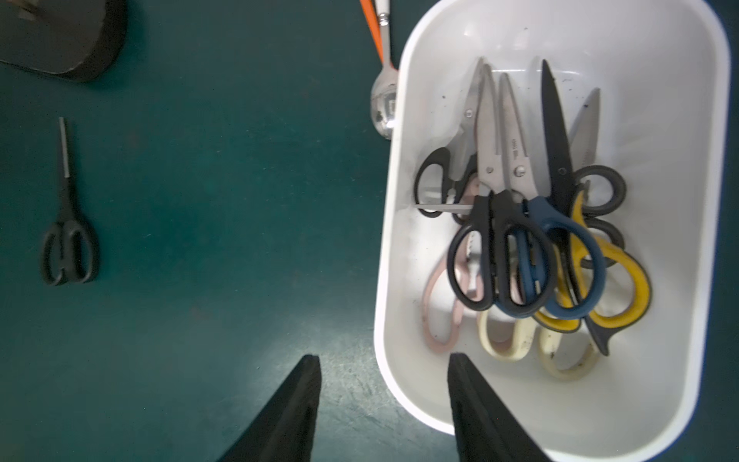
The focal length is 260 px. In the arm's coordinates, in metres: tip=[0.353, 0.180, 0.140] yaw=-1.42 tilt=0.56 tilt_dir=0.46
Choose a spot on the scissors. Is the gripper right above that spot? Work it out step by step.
Scissors: pixel (70, 235)
Spot straight below the gripper: (407, 305)
Error right in the image ≈ -0.368 m
Error up in the image ≈ 0.053 m
Image right, in the arm's axes = (cos(yaw), sin(yaw)) = (cos(-1.42), sin(-1.42)) = (0.150, -0.989)
Image up, in the arm's axes = (-sin(yaw), cos(yaw)) = (0.989, 0.150)
Move = error right × image right + error up × image up = -0.368 × (0.150, -0.989) + 0.053 × (0.989, 0.150) = (-0.003, 0.372) m
New position = tip + move = (0.353, 0.180) + (-0.003, 0.372) = (0.350, 0.552) m
Length of the move = √((-0.003)² + 0.372²) = 0.372 m
Lined up (within 0.02 m)? 0.372 ≥ 0.02, so no
